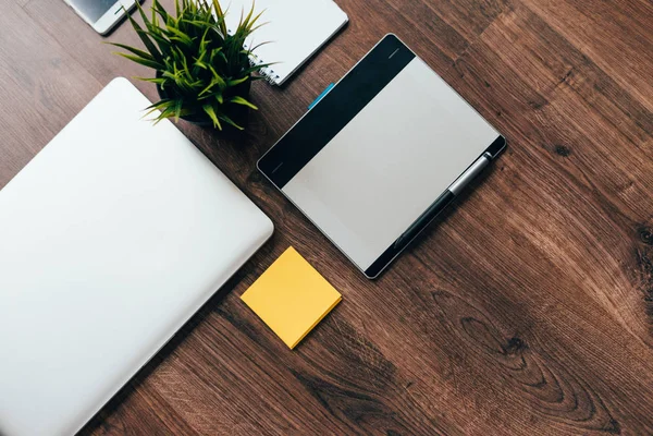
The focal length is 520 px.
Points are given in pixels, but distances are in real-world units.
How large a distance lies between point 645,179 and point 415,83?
0.35 m

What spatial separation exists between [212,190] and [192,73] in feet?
0.53

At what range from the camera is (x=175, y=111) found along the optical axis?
590mm

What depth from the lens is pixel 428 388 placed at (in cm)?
72

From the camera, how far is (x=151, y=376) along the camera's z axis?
2.39ft

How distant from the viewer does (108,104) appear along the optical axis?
0.71 m

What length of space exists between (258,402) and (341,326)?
16 centimetres

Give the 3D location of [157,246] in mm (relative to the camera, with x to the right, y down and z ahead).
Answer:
(-223, 38, 686)

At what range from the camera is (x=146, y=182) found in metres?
0.69

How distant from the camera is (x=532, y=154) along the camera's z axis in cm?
74

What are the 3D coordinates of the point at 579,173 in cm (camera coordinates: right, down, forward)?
(36, -6, 74)

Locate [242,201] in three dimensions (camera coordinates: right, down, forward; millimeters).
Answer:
(-114, -23, 704)

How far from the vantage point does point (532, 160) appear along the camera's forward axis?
741 millimetres

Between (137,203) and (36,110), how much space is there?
230 millimetres

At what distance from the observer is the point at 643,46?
75cm

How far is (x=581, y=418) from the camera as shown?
0.72m

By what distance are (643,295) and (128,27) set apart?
2.71 feet

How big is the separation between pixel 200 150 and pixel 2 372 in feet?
1.26
